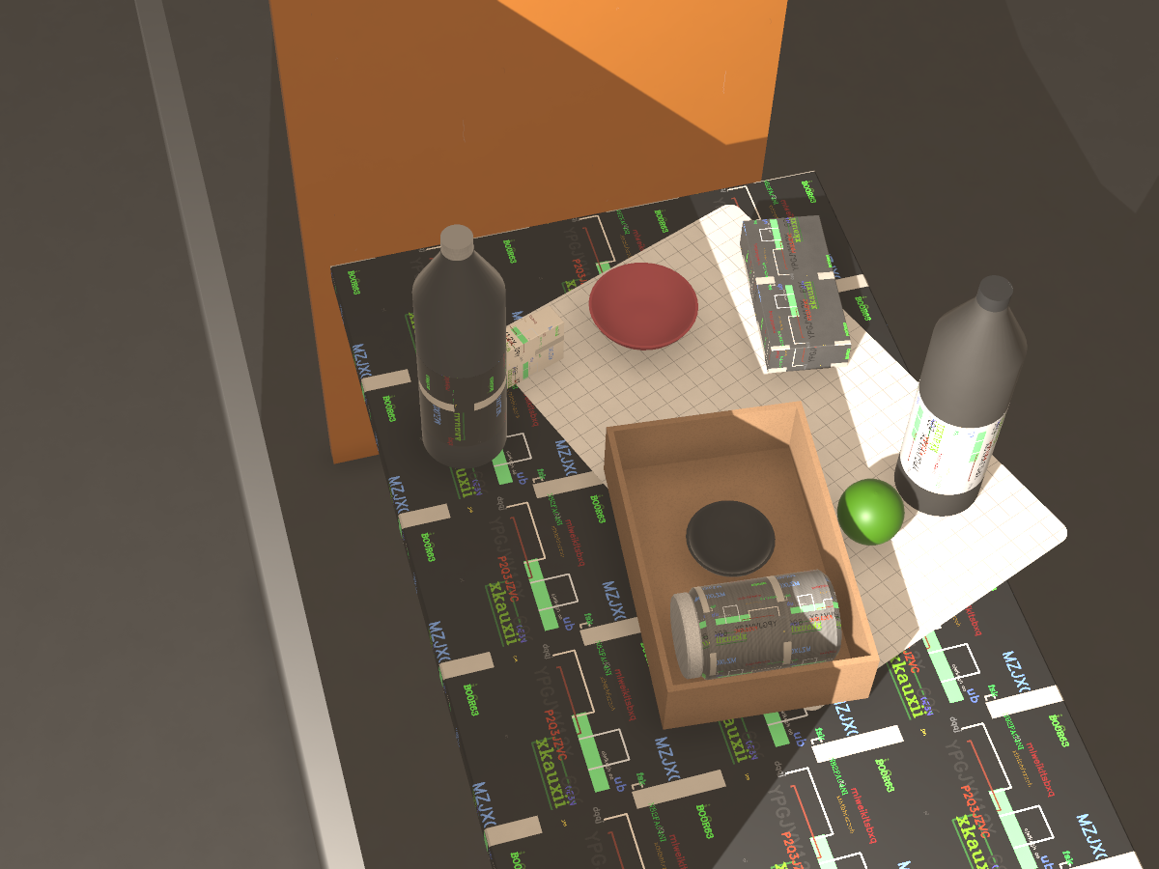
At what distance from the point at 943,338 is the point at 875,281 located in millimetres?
1169

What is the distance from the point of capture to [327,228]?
2.374m

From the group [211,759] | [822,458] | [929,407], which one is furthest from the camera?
[211,759]

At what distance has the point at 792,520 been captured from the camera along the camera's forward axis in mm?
1998

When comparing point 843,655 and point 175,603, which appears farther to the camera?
point 175,603

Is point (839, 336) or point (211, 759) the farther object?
point (211, 759)

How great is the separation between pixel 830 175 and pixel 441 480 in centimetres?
129.3

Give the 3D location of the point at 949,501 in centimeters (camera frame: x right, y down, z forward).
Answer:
(37.2, 6.7, 198.7)

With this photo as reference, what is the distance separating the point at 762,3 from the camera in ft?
7.453

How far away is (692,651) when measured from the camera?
1830 millimetres

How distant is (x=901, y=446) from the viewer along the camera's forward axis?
2.000 m

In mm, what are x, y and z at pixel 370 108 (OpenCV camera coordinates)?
(-236, -368, 2233)

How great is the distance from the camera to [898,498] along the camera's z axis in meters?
1.953

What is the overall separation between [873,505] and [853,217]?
3.930 feet

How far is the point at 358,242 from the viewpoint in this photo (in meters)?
2.411

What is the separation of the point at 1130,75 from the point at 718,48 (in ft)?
3.954

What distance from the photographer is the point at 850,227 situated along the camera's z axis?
3046mm
